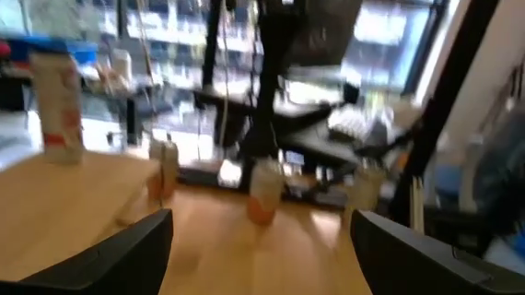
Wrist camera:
Operator: Tell me if the can at (55, 74) is further right than the fingers.
Robot: no
Operator: What's the distance to the can at (55, 74) from the camera position?
Robot: 39.2 cm
